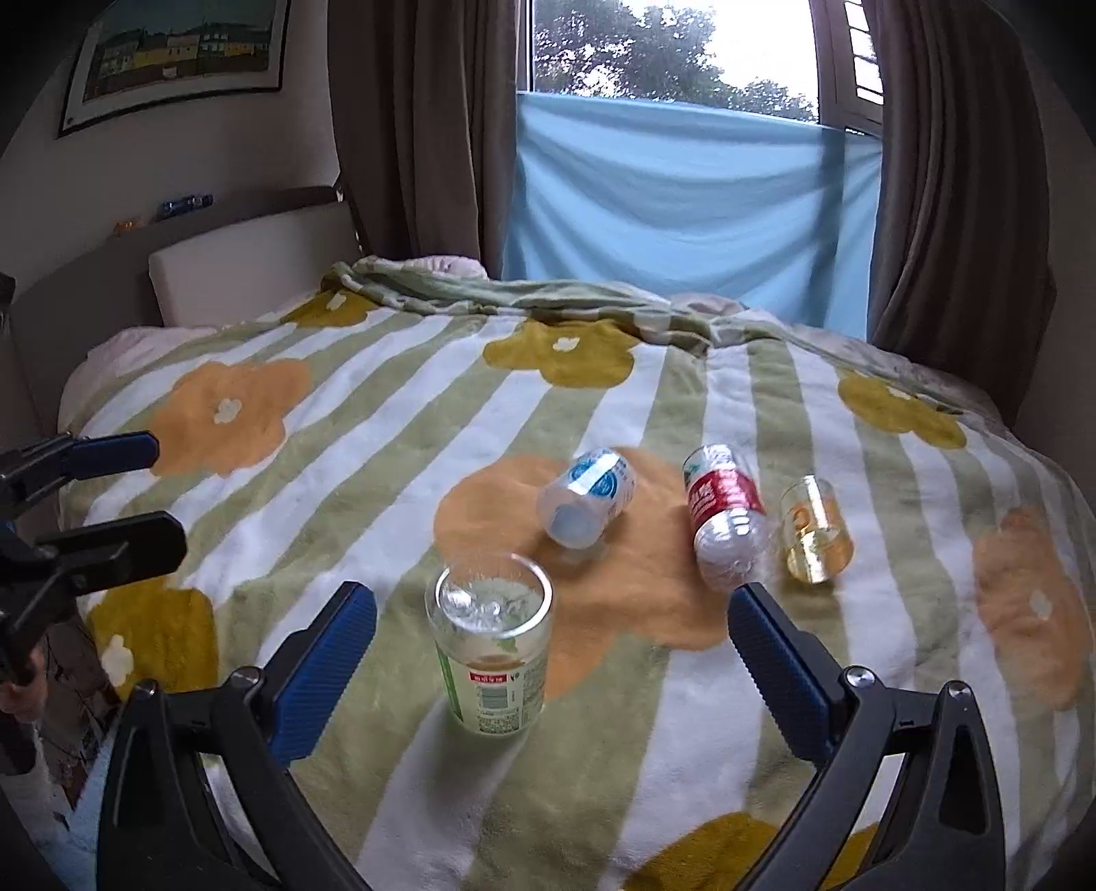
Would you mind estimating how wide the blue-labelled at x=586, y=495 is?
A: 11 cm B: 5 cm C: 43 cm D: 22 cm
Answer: B
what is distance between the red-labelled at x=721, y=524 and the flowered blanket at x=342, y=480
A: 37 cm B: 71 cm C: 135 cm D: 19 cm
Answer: A
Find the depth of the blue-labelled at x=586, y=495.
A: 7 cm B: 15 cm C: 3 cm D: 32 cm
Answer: D
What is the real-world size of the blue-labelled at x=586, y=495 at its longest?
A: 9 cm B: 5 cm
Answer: A
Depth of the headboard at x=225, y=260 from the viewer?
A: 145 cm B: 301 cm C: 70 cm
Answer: C
